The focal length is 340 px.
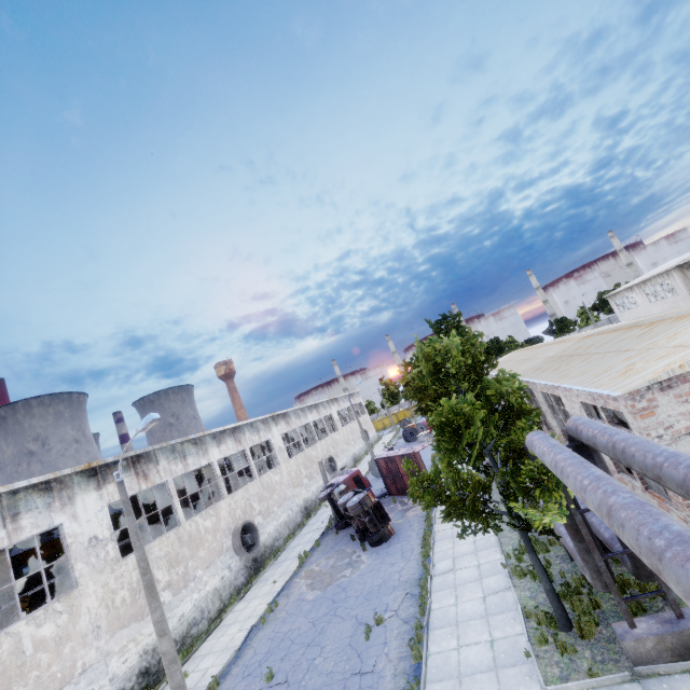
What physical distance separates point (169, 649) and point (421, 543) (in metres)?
10.6

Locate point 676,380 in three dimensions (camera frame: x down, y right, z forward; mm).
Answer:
(1019, 9639, 10031)

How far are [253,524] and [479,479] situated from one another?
1916 cm

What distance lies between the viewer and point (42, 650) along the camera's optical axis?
40.4 ft

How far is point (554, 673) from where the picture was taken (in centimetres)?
837

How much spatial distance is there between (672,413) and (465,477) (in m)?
6.20

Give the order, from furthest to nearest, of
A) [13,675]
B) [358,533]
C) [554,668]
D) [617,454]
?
[358,533] → [13,675] → [554,668] → [617,454]

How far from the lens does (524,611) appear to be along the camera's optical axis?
1029 cm

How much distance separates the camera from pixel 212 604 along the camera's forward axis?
63.0 feet

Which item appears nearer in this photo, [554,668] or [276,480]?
[554,668]

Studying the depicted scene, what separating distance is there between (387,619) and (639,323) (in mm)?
19428

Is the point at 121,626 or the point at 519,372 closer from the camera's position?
the point at 121,626

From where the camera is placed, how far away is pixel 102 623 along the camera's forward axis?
1426 centimetres

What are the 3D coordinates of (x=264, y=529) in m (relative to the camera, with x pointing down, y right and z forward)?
(13.76, -5.98, 25.67)

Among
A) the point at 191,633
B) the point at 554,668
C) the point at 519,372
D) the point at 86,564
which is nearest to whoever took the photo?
the point at 554,668

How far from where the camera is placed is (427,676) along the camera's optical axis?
9.77 m

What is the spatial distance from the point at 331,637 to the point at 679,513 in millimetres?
12599

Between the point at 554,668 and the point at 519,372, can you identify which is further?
the point at 519,372

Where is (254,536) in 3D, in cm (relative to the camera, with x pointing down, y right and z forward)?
(1325, -623, 2389)

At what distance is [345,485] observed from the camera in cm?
2328

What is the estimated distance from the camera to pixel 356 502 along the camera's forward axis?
19.8 m

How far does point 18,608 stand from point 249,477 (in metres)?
45.1

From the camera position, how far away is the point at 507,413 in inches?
389
